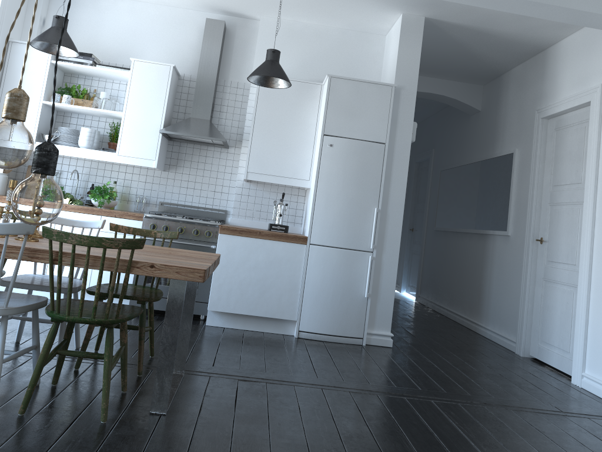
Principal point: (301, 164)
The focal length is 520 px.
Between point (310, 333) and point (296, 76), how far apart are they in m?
2.59

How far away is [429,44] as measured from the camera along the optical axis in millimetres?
5678

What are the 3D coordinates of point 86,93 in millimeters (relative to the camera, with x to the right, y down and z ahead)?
(-2220, -734, 5364)

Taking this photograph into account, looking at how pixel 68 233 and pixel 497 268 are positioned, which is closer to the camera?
pixel 68 233

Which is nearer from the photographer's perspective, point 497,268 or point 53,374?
point 53,374

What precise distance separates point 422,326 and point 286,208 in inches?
90.9

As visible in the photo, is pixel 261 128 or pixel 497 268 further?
pixel 497 268

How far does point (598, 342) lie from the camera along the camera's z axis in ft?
13.1

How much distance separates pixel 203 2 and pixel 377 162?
8.04 ft

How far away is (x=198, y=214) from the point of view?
17.6 ft

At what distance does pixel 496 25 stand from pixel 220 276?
3.49 m

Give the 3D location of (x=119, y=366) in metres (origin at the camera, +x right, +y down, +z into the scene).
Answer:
(-1.09, 1.21, 3.11)

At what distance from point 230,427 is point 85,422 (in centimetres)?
64

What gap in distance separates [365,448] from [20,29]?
500cm

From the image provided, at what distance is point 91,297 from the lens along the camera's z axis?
15.7ft

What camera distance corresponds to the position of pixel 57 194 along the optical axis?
2.68 feet

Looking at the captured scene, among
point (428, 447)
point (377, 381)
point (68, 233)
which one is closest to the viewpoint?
point (68, 233)

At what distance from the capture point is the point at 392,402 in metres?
3.11

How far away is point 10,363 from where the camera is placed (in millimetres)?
2910

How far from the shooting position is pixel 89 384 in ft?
9.01

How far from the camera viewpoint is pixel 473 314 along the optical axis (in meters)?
6.21

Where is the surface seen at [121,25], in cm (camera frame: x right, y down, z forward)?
(-190, -147, 551)

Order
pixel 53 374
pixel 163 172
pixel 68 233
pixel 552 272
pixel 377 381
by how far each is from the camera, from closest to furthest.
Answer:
pixel 68 233 < pixel 53 374 < pixel 377 381 < pixel 552 272 < pixel 163 172
